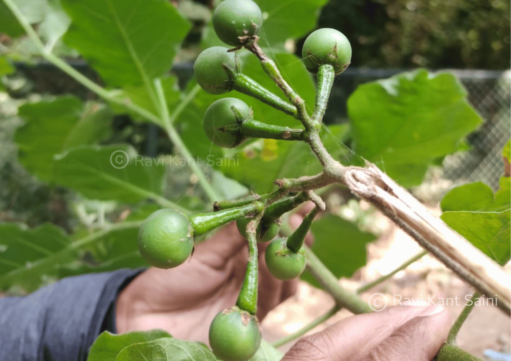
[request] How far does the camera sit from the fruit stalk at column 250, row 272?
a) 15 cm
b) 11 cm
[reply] a)
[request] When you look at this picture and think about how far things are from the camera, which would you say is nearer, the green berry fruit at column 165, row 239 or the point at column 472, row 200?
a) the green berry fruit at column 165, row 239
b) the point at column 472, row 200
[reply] a)
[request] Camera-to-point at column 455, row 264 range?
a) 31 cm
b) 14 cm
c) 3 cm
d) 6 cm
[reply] b)
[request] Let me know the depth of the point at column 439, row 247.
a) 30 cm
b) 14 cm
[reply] b)
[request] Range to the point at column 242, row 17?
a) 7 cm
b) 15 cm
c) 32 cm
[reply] b)
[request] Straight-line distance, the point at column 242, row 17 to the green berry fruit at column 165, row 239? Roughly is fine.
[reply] 5 cm
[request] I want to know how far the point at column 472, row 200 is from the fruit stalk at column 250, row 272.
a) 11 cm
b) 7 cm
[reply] b)
